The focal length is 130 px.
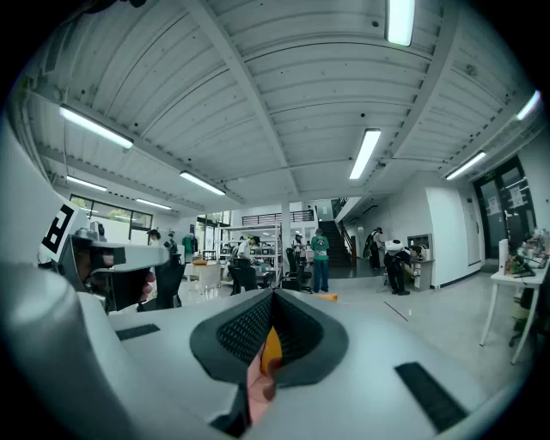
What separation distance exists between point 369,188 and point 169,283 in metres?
4.498

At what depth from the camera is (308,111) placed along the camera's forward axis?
4.358 feet

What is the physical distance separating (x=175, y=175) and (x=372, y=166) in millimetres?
4516

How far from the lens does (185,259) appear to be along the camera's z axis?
5.074 meters

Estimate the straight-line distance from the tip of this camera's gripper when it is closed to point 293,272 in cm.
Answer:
305.2

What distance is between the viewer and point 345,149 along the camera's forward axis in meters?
1.978

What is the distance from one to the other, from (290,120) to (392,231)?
449.4 centimetres

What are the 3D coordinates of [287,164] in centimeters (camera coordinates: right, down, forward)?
(22.6, -105.4, 222.5)

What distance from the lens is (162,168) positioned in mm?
2201

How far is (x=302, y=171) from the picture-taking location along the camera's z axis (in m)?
2.760

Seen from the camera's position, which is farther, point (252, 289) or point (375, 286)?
point (375, 286)

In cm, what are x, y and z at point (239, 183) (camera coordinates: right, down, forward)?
(-92.3, -101.8, 322.0)

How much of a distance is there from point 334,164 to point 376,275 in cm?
324.1

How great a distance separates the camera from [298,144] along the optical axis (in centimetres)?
195.4

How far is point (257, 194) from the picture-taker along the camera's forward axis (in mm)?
3997

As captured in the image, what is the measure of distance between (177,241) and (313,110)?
648.9 centimetres

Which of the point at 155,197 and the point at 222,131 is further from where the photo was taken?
the point at 155,197

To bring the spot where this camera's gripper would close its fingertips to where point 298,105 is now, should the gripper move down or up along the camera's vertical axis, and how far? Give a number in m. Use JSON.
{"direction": "up", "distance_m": 1.490}

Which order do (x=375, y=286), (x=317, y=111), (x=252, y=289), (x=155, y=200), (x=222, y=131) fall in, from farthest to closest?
(x=155, y=200) → (x=375, y=286) → (x=252, y=289) → (x=222, y=131) → (x=317, y=111)

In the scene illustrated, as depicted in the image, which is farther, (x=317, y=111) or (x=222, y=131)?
(x=222, y=131)

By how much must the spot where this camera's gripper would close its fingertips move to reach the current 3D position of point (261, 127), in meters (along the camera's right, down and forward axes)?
(-0.182, -1.413, 1.499)

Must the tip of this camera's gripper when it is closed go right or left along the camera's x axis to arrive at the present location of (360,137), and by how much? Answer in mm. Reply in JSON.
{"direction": "right", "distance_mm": 1387}

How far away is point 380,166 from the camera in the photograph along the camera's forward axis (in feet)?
5.829

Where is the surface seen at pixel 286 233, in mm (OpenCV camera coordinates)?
(338, 311, 3742)

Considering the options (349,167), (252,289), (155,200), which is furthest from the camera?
(155,200)

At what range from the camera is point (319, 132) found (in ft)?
5.498

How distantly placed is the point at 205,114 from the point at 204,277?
3.430m
